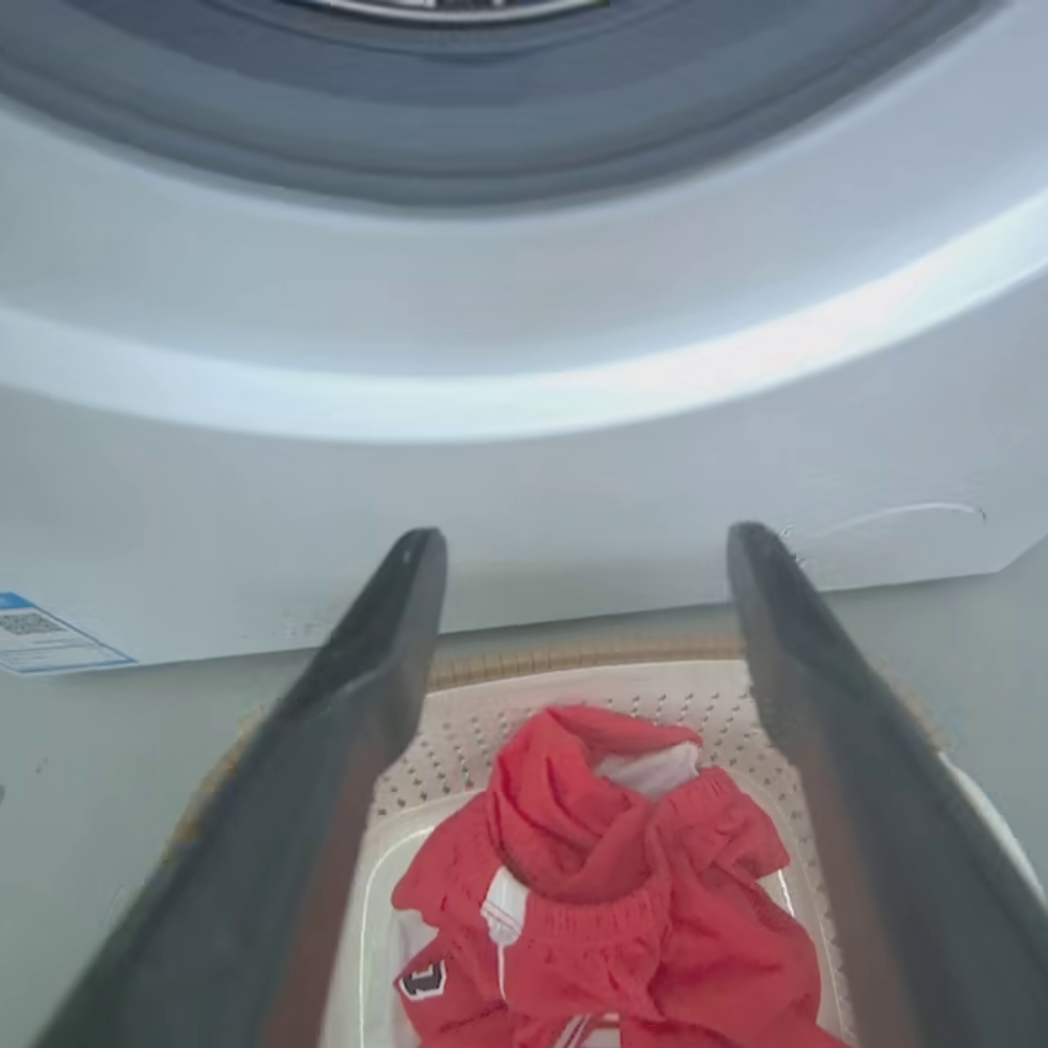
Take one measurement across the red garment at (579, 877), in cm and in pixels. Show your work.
Physical size: about 16.4 cm
Edge pixels: (403, 877), (761, 877)
Apparent size = 761 - 403 = 358 px
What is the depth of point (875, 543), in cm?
37.4
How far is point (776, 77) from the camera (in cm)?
16.9
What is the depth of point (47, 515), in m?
0.26
